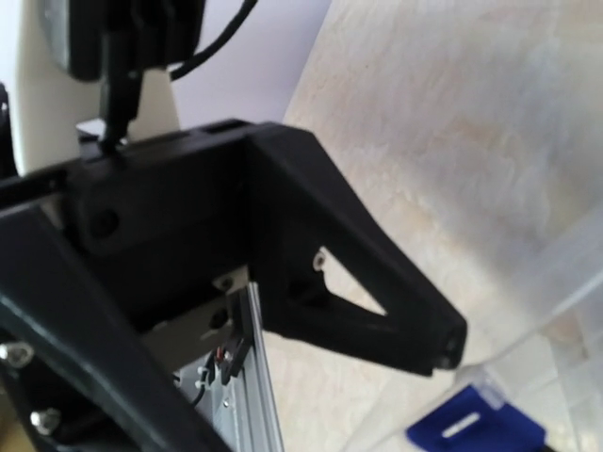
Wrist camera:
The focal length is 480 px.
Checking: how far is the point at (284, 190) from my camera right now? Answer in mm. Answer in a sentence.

The distance between the lens and the point at (284, 190) is 130 mm.

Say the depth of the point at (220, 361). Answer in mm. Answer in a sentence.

Relative to the camera, the point at (220, 361) sits at a depth of 523 mm.

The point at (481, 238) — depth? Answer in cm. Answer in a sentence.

The camera sees the point at (481, 238) at a depth of 19.3 cm.

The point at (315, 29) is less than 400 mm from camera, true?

No.

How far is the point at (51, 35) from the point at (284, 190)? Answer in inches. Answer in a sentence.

The real-world distance between the point at (51, 35) and the point at (284, 190) is approximately 2.7 in.

